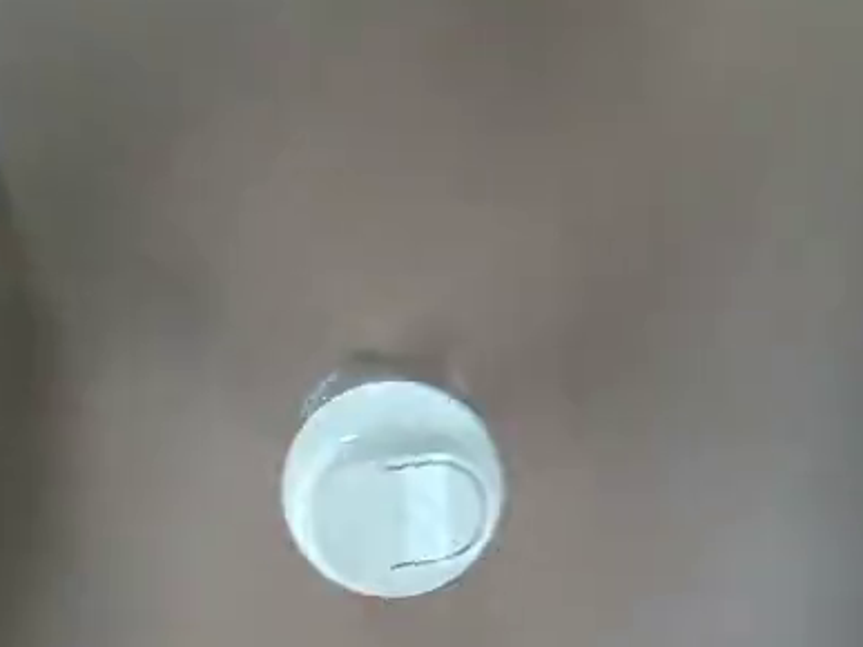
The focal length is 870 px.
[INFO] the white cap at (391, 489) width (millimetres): 56
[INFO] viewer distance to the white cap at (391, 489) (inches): 8.0
